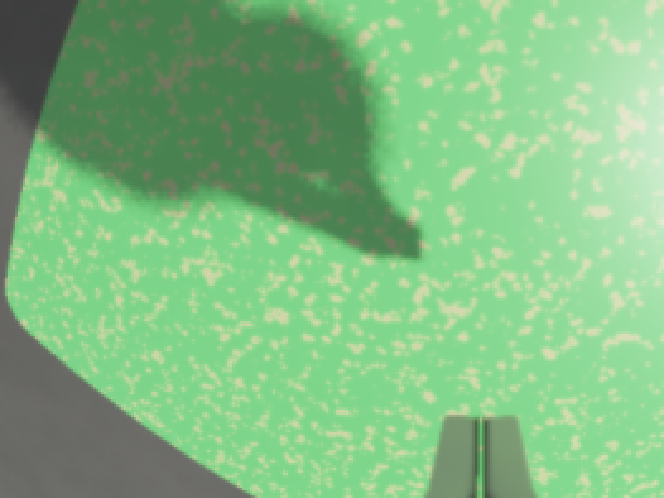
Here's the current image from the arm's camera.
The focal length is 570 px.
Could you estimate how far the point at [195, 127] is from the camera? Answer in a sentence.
The point at [195, 127] appears at a camera distance of 0.160 meters.
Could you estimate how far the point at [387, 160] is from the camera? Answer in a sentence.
The point at [387, 160] appears at a camera distance of 0.146 meters.
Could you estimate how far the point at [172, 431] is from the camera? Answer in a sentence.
The point at [172, 431] appears at a camera distance of 0.239 meters.
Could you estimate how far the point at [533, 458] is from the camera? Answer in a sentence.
The point at [533, 458] appears at a camera distance of 0.187 meters.
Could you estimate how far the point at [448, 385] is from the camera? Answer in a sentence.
The point at [448, 385] appears at a camera distance of 0.179 meters.
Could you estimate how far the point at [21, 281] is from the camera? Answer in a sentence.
The point at [21, 281] appears at a camera distance of 0.226 meters.
